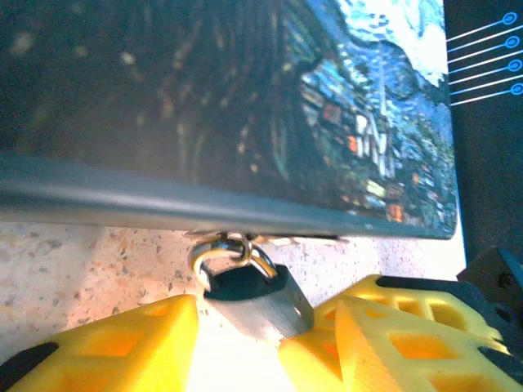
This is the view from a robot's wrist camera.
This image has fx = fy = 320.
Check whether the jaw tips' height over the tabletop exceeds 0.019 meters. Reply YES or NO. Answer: YES
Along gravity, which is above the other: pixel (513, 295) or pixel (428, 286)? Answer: pixel (513, 295)
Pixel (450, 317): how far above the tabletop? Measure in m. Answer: 0.072 meters
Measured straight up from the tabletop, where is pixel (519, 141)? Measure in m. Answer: 0.079 meters
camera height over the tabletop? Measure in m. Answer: 0.097 meters
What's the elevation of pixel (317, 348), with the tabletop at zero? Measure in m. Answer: 0.042 meters
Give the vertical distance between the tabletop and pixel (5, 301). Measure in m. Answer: 0.000 meters
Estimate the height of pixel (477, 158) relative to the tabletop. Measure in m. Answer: 0.021 meters
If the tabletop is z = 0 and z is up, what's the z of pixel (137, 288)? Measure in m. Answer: 0.000 meters
